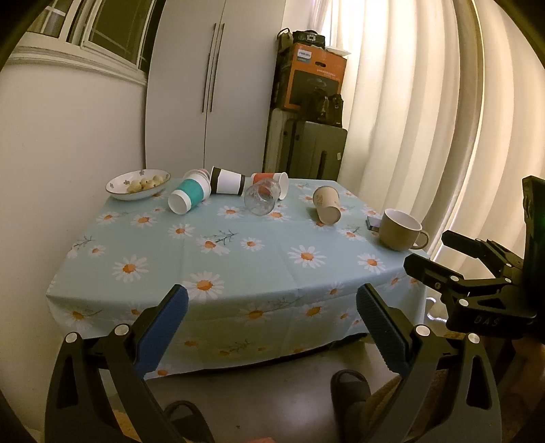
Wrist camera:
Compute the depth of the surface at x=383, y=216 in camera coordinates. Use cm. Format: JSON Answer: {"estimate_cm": 42.6}
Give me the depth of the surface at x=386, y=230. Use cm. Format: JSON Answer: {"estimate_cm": 41.4}
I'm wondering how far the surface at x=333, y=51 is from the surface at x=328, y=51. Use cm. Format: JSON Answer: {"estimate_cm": 4.0}
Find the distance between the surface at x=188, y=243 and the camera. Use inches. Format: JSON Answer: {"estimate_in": 14.0}
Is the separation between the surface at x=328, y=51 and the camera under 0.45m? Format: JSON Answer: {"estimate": false}
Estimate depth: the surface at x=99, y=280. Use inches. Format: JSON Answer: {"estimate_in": 9.3}
